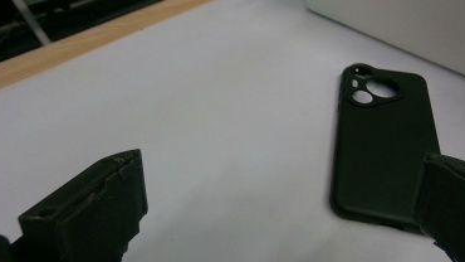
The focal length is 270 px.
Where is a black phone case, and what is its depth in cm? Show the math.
Pixel: (386, 139)
Edges: (336, 143), (439, 152)
Apparent size = sqrt((439 - 336)^2 + (152 - 143)^2) = 103 px
Actual size: about 7.6 cm
Distance from the camera = focal length * actual size / apparent size = 270 * 7.6 / 103 = 19.9 cm
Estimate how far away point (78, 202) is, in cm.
6.3
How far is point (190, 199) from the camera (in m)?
0.195
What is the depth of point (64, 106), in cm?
25.9
